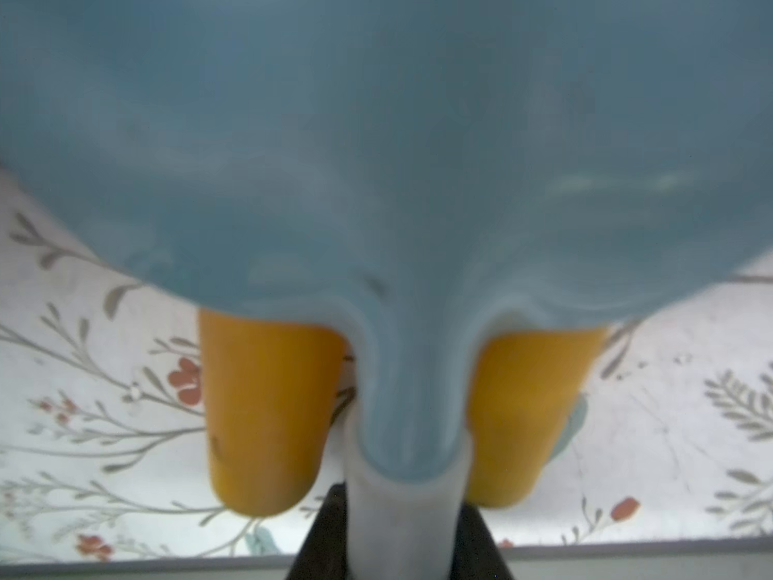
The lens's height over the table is seven centimetres.
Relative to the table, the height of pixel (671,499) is zero centimetres.
